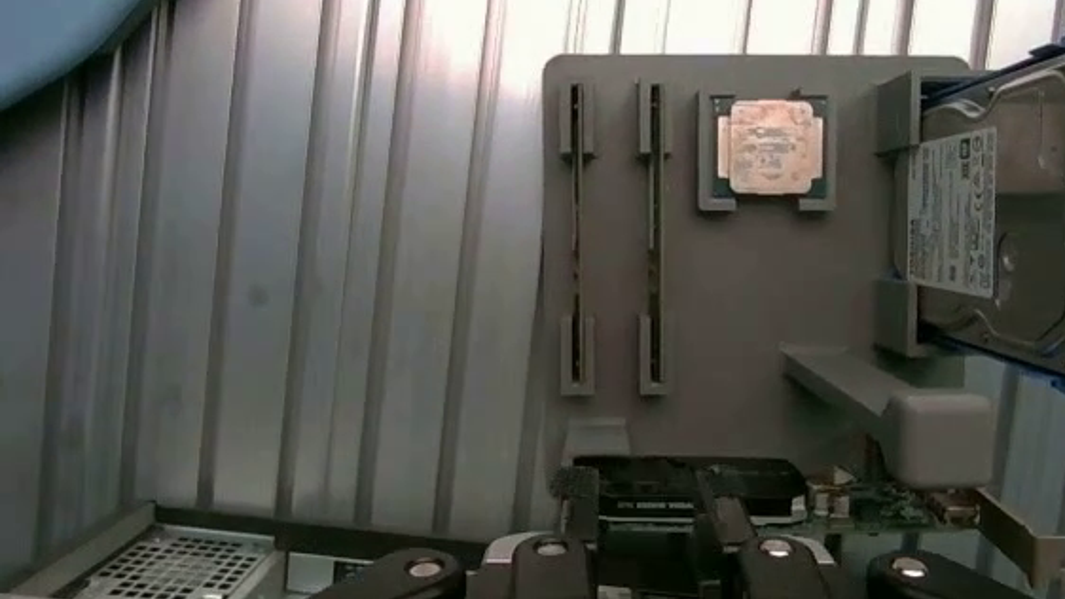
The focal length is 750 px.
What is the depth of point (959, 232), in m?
0.29
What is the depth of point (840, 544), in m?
0.38
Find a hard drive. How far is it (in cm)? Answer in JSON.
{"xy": [1026, 239], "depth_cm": 24.7}
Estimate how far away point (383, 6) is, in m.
0.36
